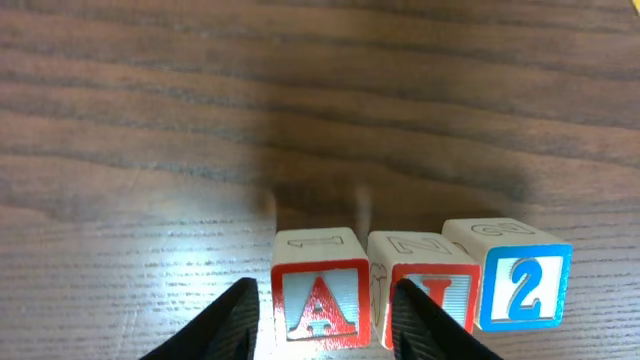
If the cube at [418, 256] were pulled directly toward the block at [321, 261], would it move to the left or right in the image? left
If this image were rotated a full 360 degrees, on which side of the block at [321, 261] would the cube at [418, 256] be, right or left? right
